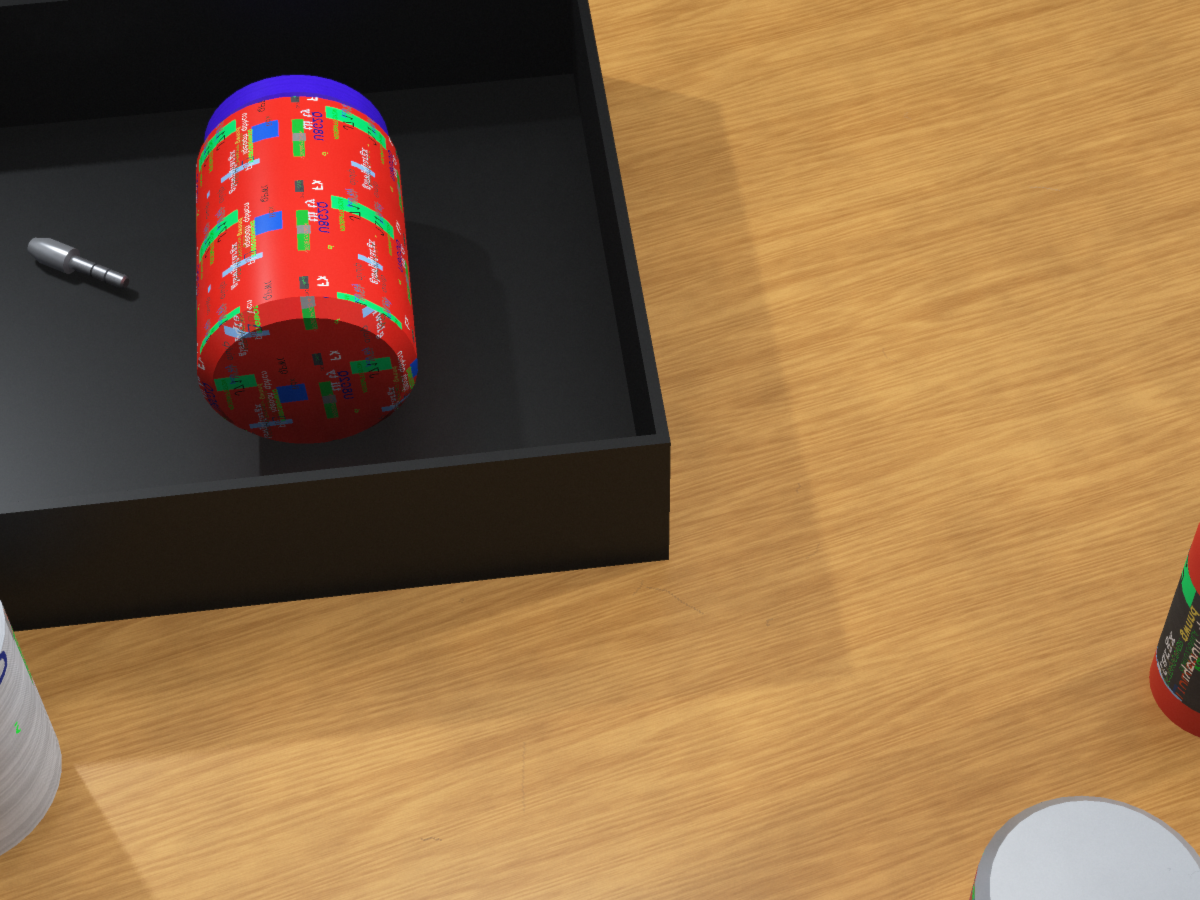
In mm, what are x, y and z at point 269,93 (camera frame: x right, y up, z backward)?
(-141, 153, -908)

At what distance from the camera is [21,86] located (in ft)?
3.293

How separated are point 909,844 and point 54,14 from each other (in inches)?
21.20

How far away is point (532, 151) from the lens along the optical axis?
1.005 m

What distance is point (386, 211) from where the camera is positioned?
0.885 m

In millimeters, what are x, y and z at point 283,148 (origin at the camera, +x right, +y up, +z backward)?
(-131, 125, -880)

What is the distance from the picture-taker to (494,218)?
3.207 feet

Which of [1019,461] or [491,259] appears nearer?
[1019,461]

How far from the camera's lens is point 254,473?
885 millimetres

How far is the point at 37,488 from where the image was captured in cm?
88.2

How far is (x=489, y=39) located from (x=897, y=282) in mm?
232

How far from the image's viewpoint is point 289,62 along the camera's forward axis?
1.012m

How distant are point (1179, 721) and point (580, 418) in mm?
274

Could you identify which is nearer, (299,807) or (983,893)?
(983,893)

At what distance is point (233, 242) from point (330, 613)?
0.507 feet

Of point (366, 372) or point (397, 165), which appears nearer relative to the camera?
point (366, 372)

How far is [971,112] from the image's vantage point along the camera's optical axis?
102.2 centimetres
